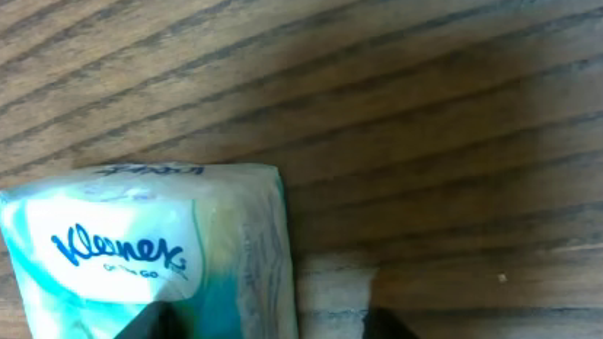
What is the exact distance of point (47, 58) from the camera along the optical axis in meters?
0.106

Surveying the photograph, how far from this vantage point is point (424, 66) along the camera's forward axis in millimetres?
86

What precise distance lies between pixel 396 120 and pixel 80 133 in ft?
0.236

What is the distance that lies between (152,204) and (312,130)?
3.4 centimetres

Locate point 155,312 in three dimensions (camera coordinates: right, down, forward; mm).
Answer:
(-26, 25, 84)

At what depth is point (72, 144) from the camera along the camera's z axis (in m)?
0.110

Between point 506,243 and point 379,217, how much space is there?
0.024 metres

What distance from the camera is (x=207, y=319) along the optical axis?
8.2cm

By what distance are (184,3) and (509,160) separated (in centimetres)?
7.0

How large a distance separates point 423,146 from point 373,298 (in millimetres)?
34

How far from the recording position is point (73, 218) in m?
0.083

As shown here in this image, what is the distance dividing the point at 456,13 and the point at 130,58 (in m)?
0.067

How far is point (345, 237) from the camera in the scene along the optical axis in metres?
0.098

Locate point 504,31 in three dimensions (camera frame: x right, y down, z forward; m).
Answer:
(0.035, -0.024, 0.082)

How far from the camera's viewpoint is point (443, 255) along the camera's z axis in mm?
94

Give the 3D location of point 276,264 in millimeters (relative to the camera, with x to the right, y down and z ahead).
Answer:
(-5, 18, 93)

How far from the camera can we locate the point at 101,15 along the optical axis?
9.9 cm

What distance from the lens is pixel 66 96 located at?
0.107 meters
